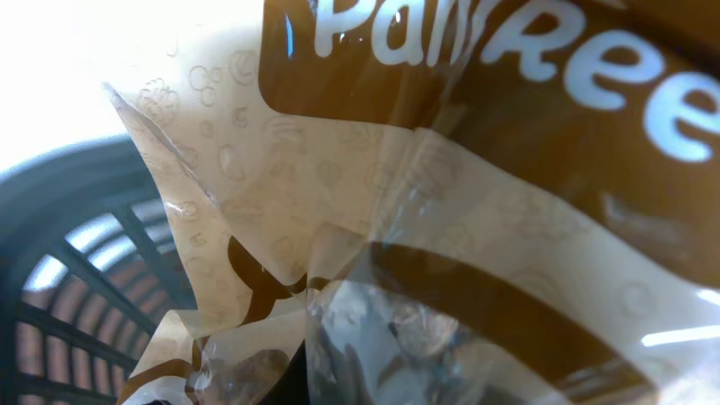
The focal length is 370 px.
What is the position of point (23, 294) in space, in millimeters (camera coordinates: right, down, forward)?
(-174, 47, 185)

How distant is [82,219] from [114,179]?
0.094ft

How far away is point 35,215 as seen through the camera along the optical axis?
185 millimetres

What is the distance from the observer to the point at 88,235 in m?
0.211

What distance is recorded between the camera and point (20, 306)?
184 millimetres

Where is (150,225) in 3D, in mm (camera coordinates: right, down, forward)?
(-136, 15, 233)

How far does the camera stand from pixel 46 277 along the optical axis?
0.646 ft

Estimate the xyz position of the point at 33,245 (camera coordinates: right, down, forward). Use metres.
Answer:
(-0.171, 0.022, 0.188)

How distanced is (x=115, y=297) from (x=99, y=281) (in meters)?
0.019

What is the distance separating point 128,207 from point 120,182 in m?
0.018

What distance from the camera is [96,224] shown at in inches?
8.30

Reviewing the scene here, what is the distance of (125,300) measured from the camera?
0.822 ft

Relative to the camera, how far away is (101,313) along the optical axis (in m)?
0.234

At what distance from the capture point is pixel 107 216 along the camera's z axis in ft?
0.699

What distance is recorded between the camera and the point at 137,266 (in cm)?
24.6
